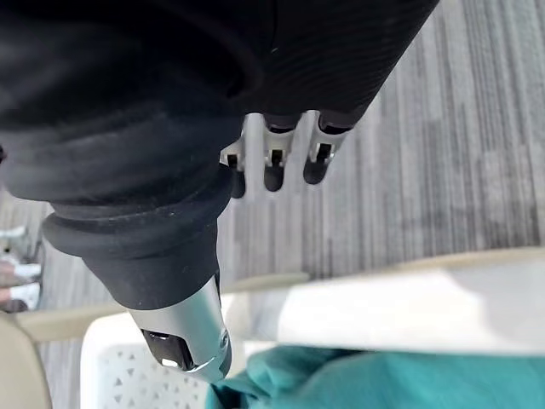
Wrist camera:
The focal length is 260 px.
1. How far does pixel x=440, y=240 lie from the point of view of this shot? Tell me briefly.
Looking through the camera, pixel x=440, y=240 is about 19.7 inches away.
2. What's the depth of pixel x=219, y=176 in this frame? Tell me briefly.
The camera depth at pixel x=219, y=176 is 2.4 inches.
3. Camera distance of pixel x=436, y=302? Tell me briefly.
The camera sees pixel x=436, y=302 at a depth of 4.2 inches.
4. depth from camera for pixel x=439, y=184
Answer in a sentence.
From the look of it, pixel x=439, y=184 is 20.2 inches from the camera.
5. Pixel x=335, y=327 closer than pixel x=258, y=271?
Yes.
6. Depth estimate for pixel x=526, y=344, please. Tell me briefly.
Looking through the camera, pixel x=526, y=344 is about 3.7 inches away.
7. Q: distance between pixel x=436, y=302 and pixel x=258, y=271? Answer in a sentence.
Taking depth into account, pixel x=436, y=302 and pixel x=258, y=271 are 27.6 inches apart.
